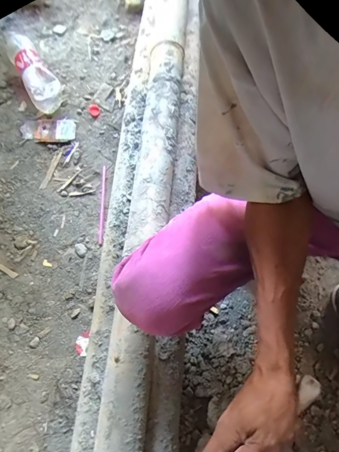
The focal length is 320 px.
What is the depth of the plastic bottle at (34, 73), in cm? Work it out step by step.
Edge pixels: (12, 32), (54, 112)
True size ≈ 27.1 cm
Size in the image = √((54 - 12)² + (112 - 32)²) = 90 px
Depth = focal length × true size / size in the image = 320 × 27.1 / 90 = 96.4 cm
